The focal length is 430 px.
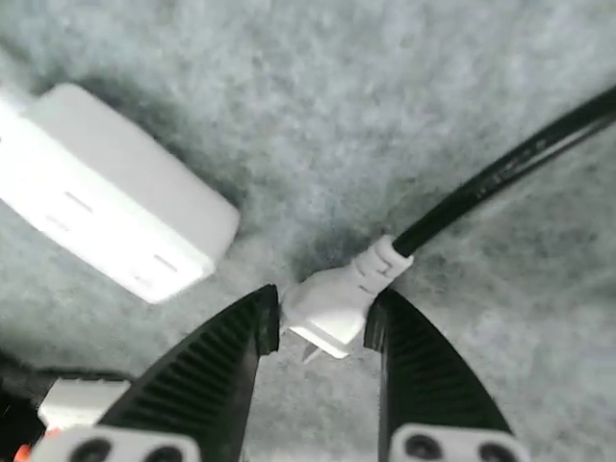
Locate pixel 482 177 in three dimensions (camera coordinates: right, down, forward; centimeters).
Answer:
(3.4, -1.1, 8.9)

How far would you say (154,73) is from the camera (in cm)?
9.1

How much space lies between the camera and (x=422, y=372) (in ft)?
0.30

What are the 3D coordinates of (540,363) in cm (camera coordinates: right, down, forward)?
(6.6, 3.9, 12.9)

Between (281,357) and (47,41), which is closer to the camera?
(47,41)

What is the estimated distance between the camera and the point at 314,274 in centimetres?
11.8

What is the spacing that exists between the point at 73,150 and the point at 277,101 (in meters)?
0.04

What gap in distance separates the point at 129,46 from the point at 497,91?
2.82 inches

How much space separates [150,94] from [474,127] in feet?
0.22

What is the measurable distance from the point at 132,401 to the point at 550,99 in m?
0.10

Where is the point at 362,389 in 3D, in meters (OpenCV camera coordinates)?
(0.017, 0.059, 0.162)

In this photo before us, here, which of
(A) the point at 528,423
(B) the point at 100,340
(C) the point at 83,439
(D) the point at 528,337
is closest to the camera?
(C) the point at 83,439

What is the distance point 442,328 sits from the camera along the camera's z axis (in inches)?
5.04

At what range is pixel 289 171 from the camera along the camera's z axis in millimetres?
101

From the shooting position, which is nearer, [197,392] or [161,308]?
[197,392]

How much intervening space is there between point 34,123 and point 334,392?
134mm

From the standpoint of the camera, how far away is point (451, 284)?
11.4 cm

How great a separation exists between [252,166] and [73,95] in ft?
0.13

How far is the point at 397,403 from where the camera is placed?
0.08m

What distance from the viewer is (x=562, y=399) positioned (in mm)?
140

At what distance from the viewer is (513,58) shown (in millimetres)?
74

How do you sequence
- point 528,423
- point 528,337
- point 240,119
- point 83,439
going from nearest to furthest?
point 83,439, point 240,119, point 528,337, point 528,423

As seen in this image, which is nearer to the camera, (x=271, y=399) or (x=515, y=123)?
(x=515, y=123)
